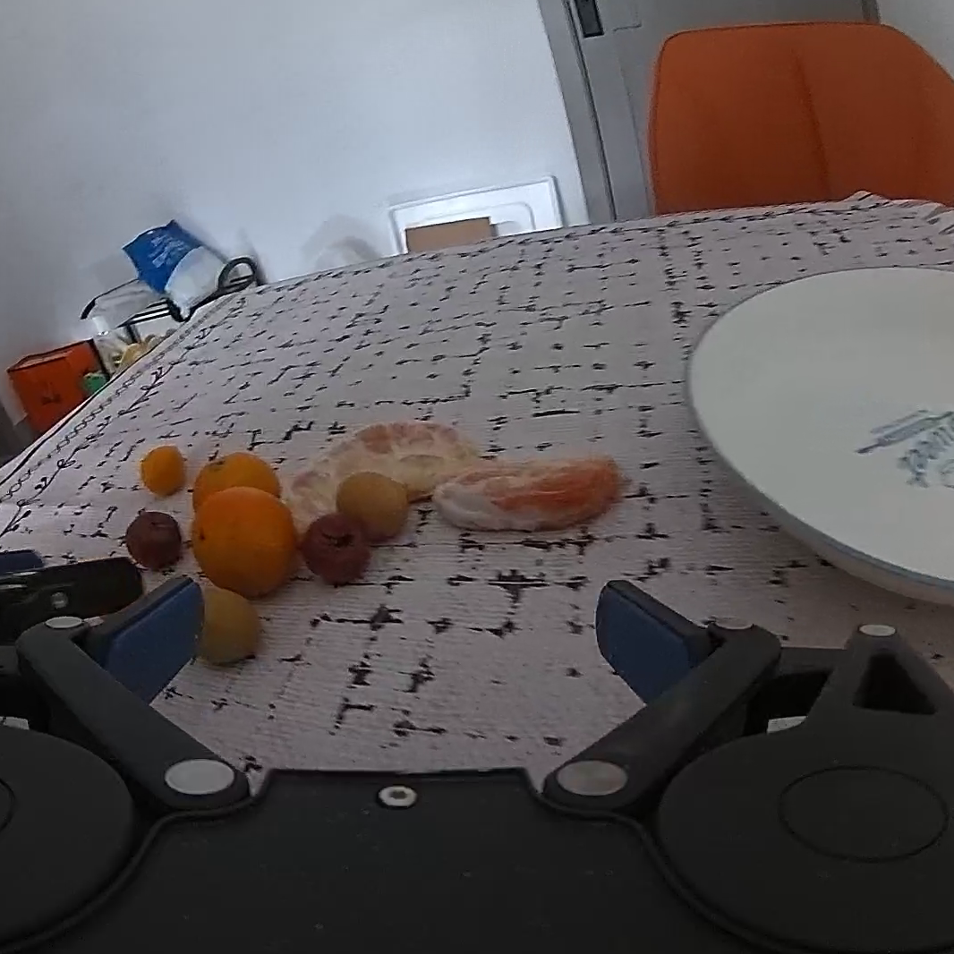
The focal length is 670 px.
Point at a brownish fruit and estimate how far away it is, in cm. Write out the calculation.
Pixel: (370, 498)
Endpoints: (348, 477), (402, 527)
Apparent span = sqrt((402 - 348)**2 + (527 - 477)**2) = 74 px
Real span ~ 2.9 cm
Distance from the camera = focal length * real span / apparent span = 670 * 2.9 / 74 = 26.3 cm
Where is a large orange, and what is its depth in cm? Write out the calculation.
Pixel: (242, 535)
Endpoints: (191, 541), (296, 541)
Apparent span = 296 - 191 = 105 px
Real span ~ 4.0 cm
Distance from the camera = focal length * real span / apparent span = 670 * 4.0 / 105 = 25.5 cm
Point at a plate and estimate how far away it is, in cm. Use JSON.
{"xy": [907, 418], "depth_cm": 21.1}
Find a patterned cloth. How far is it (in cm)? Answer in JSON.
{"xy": [465, 656], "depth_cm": 19.7}
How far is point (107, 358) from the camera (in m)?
2.187
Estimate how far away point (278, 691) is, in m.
0.202
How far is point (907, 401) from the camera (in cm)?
21.8
